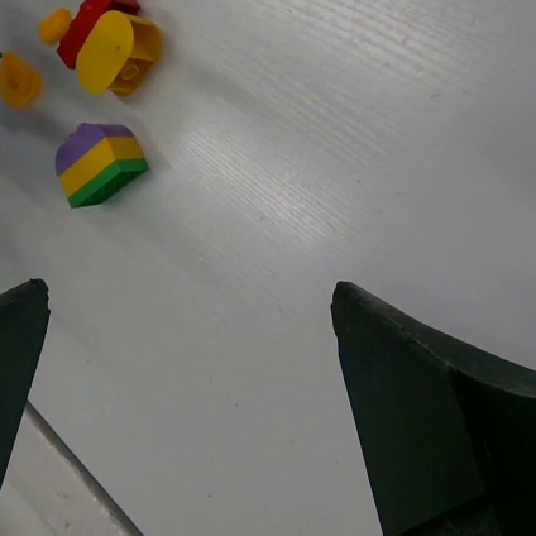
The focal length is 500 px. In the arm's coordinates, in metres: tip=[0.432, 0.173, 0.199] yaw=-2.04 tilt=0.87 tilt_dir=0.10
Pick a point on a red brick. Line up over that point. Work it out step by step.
Red brick: pixel (95, 15)
Spot straight below the gripper: (365, 216)
Error right in the picture ≈ -0.185 m
Error up in the picture ≈ 0.133 m
Picture right, in the arm's axes = (cos(yaw), sin(yaw)) = (cos(-2.04), sin(-2.04)) = (-0.452, -0.892)
Picture up, in the arm's axes = (-sin(yaw), cos(yaw)) = (0.892, -0.452)
Move = error right × picture right + error up × picture up = -0.185 × (-0.452, -0.892) + 0.133 × (0.892, -0.452) = (0.202, 0.105) m
New position = tip + move = (0.432, 0.173) + (0.202, 0.105) = (0.634, 0.278) m
Distance to move = √(0.202² + 0.105²) = 0.228 m
Lined up before moving (within 0.02 m)? 0.228 ≥ 0.02, so no
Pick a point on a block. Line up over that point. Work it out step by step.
Block: pixel (100, 164)
Spot straight below the gripper: (365, 216)
Error right in the picture ≈ -0.187 m
Error up in the picture ≈ 0.028 m
Picture right, in the arm's axes = (cos(yaw), sin(yaw)) = (cos(-2.04), sin(-2.04)) = (-0.452, -0.892)
Picture up, in the arm's axes = (-sin(yaw), cos(yaw)) = (0.892, -0.452)
Move = error right × picture right + error up × picture up = -0.187 × (-0.452, -0.892) + 0.028 × (0.892, -0.452) = (0.110, 0.154) m
New position = tip + move = (0.432, 0.173) + (0.110, 0.154) = (0.542, 0.327) m
Distance to move = √(0.110² + 0.154²) = 0.189 m
Lined up before moving (within 0.02 m)? 0.189 ≥ 0.02, so no
